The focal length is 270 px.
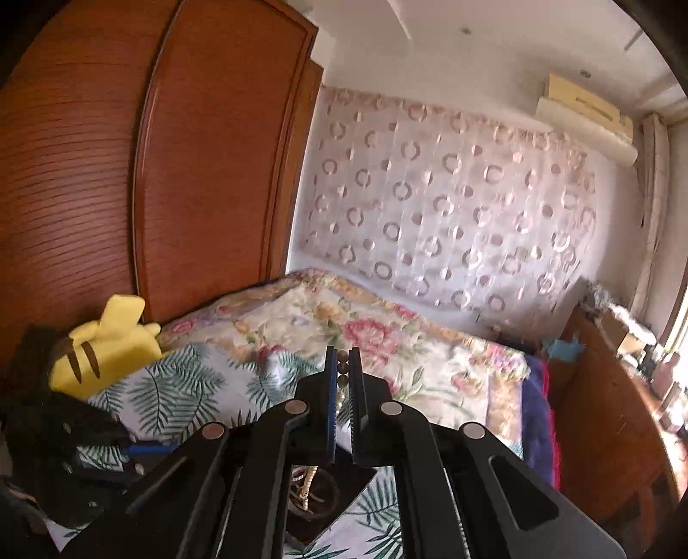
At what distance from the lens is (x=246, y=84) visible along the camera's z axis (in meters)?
0.772

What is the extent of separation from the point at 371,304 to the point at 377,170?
112.2 centimetres

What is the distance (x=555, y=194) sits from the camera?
1316mm

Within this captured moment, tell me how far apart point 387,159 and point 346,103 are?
627 millimetres

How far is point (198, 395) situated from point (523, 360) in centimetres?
136.7

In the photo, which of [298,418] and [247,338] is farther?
[247,338]

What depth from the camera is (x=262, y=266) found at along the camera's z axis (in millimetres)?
1370

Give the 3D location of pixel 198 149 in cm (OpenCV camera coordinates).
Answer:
(-52.0, -50.7, 75.5)

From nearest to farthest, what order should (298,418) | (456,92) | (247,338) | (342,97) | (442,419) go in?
(298,418) → (442,419) → (247,338) → (456,92) → (342,97)

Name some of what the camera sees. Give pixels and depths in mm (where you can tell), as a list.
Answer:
- wooden wardrobe (207,164): 817 mm
- yellow plush toy (108,340)
- box (318,499): 235 mm

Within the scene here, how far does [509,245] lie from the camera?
159.8cm

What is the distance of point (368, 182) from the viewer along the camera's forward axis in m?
1.934

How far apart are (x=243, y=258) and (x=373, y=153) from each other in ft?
4.310

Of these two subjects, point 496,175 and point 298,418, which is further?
point 496,175

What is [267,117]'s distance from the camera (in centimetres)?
96.0

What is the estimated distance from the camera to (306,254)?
2.362m

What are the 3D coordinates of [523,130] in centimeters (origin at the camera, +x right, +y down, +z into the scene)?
(128.0, -112.8, 129.0)

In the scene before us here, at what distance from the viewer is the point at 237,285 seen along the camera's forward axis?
1235 mm
